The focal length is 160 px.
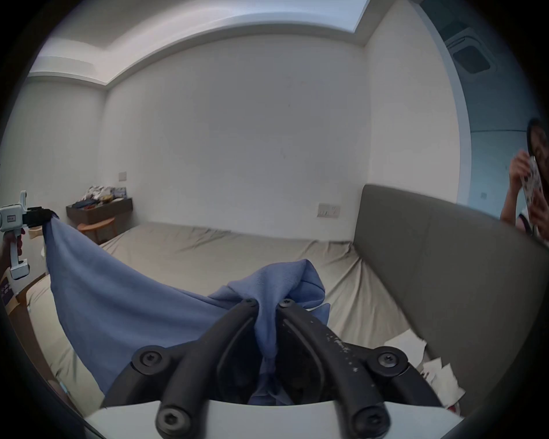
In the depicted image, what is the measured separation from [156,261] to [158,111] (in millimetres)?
1384

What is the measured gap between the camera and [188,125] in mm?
1127

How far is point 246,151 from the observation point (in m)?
1.17

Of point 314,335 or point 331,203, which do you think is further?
point 331,203

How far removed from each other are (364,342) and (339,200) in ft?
3.28

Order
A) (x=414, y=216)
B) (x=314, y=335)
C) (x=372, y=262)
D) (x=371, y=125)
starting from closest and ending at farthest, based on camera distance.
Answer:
(x=314, y=335)
(x=414, y=216)
(x=372, y=262)
(x=371, y=125)

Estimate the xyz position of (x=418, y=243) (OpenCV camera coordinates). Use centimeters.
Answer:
(58.7, 9.7, 49.6)

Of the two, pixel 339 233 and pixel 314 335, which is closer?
pixel 314 335

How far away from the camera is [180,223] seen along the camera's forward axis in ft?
4.50

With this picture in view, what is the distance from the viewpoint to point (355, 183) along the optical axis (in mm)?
1160

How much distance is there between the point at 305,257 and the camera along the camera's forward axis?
39.91 inches

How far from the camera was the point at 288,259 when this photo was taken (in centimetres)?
98.4

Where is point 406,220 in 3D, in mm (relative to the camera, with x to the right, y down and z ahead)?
(606, 2, 593)

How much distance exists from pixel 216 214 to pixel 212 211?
0.161 feet

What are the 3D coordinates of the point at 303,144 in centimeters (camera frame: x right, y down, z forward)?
(21.8, -55.8, 112.1)

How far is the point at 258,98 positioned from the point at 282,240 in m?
1.14

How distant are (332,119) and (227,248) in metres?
1.22

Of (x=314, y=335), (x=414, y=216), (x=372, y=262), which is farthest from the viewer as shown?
(x=372, y=262)

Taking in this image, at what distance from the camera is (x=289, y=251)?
43.26 inches

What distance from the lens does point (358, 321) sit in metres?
0.51

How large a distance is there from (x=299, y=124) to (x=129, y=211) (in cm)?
190.9

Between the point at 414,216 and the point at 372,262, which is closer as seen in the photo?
the point at 414,216

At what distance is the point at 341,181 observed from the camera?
116.9 cm
